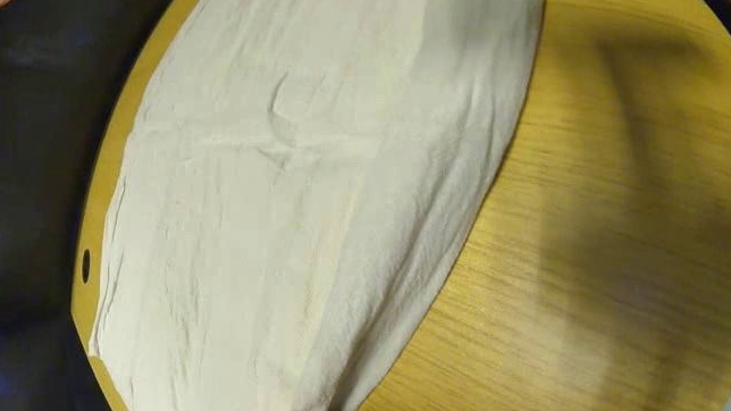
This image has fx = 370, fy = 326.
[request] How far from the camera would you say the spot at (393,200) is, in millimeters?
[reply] Around 123 millimeters.
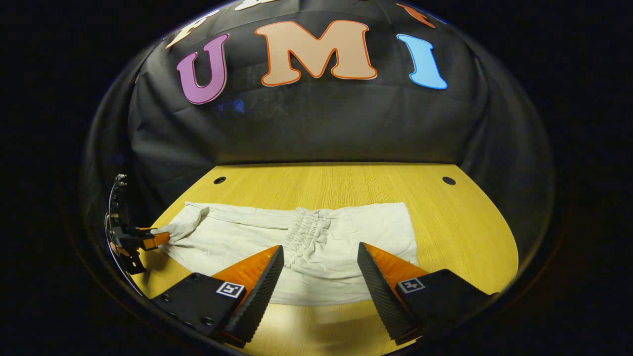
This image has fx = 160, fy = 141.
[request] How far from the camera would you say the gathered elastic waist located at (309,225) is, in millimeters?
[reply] Around 278 millimeters.
